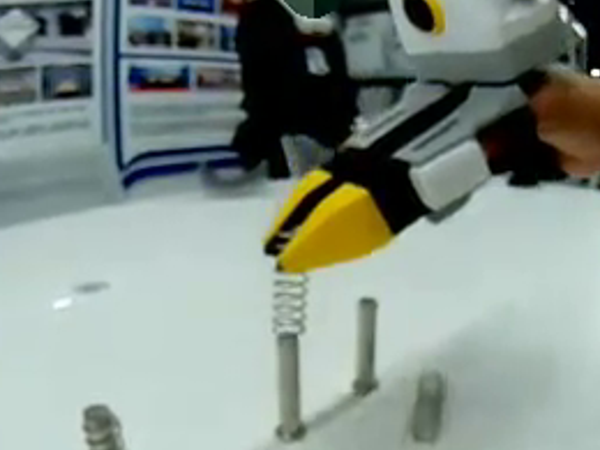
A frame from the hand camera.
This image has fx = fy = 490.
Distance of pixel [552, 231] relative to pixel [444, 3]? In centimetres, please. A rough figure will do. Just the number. 69
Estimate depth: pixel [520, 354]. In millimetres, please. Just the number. 325
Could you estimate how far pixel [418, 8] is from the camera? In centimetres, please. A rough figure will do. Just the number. 21
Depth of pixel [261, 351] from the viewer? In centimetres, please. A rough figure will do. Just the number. 34
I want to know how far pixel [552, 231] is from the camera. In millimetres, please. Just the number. 771
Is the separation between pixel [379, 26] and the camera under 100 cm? No
